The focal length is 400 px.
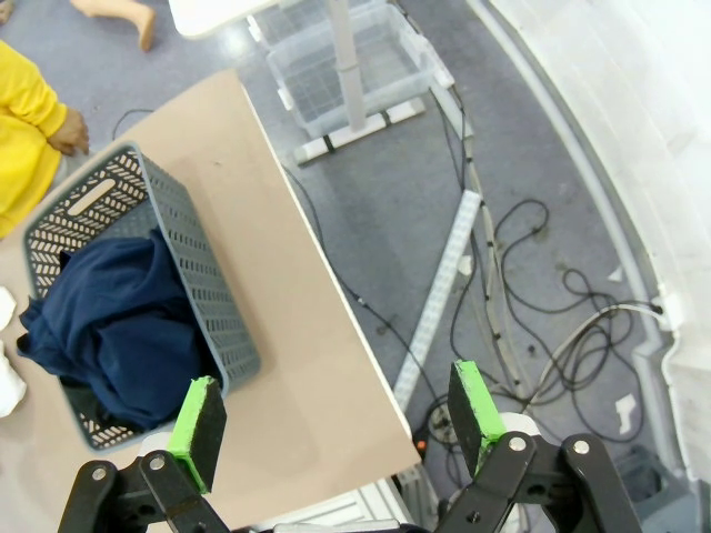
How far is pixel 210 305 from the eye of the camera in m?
0.396

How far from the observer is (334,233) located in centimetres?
139.0

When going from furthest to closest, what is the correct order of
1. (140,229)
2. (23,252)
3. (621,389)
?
(621,389), (140,229), (23,252)

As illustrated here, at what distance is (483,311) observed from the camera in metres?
1.313

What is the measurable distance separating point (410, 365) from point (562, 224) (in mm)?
733

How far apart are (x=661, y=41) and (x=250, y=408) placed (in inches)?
47.76

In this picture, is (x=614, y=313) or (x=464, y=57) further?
(x=464, y=57)

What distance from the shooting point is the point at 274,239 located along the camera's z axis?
487mm

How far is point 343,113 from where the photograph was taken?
132.3cm

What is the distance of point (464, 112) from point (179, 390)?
53.89 inches

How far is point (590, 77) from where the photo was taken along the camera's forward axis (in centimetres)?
106.3

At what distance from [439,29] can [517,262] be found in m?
0.986

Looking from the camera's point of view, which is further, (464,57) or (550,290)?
(464,57)

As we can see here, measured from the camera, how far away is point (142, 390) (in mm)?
322

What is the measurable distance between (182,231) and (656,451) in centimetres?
176.6

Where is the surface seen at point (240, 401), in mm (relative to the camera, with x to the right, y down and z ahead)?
(-143, 155, 477)

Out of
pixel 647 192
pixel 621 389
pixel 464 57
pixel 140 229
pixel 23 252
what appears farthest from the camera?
pixel 464 57

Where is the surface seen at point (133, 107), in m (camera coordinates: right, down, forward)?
(-0.994, -0.767, 1.522)

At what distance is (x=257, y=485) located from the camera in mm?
468

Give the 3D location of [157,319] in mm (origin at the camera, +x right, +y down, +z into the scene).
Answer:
(-173, 36, 325)

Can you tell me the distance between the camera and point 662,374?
47.03 inches

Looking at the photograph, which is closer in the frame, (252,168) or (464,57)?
(252,168)

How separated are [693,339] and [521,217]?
78.1 centimetres
